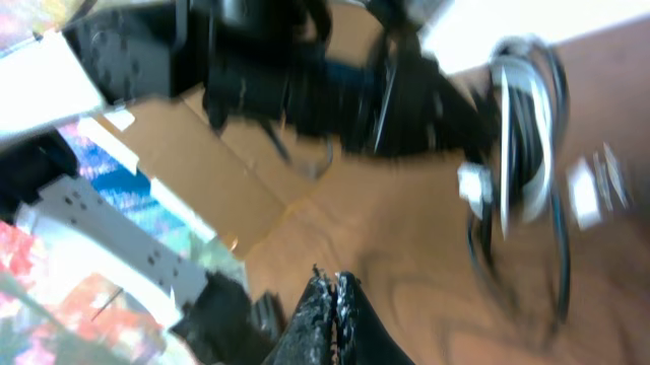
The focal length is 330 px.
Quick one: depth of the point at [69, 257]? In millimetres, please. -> 333
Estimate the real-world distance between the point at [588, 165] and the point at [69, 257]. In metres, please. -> 0.555
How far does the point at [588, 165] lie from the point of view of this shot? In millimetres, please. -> 354
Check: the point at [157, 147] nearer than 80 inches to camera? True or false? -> true
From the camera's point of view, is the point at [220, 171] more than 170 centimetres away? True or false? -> false
